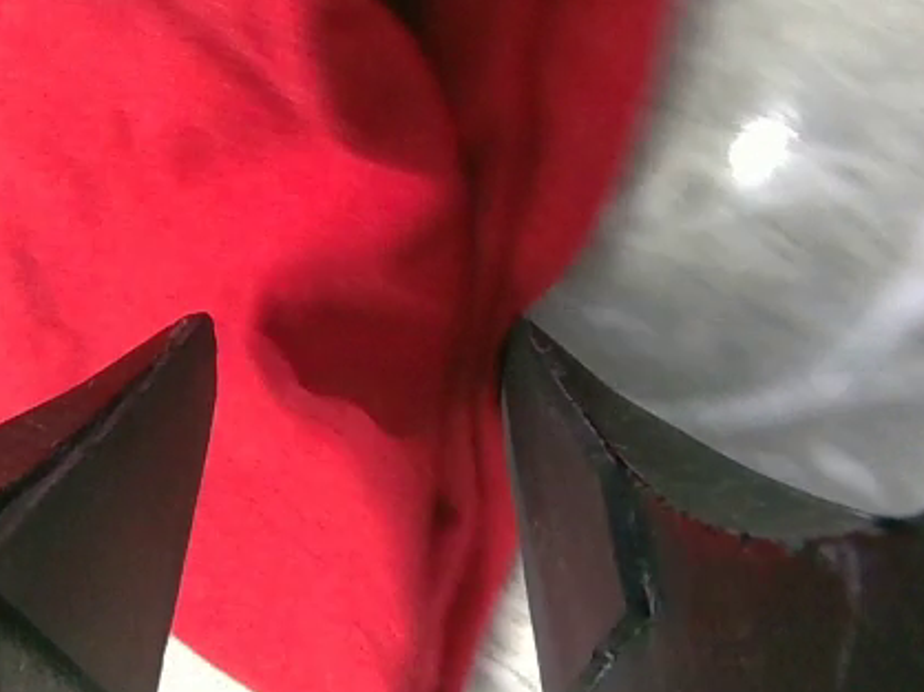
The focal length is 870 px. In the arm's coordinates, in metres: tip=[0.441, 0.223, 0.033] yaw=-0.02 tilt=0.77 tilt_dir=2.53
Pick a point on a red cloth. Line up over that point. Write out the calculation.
Red cloth: pixel (63, 58)
Where the gripper would land: (355, 333)
Gap right in the picture ≈ -0.060 m
Gap up in the picture ≈ 0.040 m
Picture right, in the arm's axes = (cos(yaw), sin(yaw)) = (cos(-0.02), sin(-0.02)) = (1.000, -0.020)
Picture up, in the arm's axes = (-sin(yaw), cos(yaw)) = (0.020, 1.000)
Move = gap right × picture right + gap up × picture up = -0.060 × (1.000, -0.020) + 0.040 × (0.020, 1.000) = (-0.059, 0.041) m
New position = tip + move = (0.441, 0.223) + (-0.059, 0.041) = (0.382, 0.264) m
Length of the move = √((-0.059)² + 0.041²) = 0.072 m
Lined up already (within 0.02 m)? 0.072 ≥ 0.02, so no
